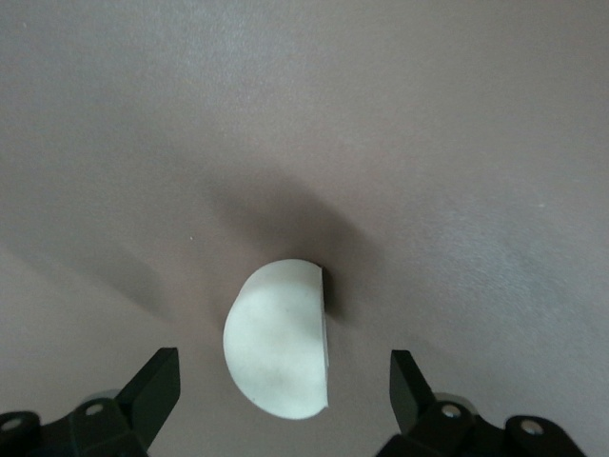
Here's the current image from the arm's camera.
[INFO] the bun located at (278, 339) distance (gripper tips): 2.5 centimetres
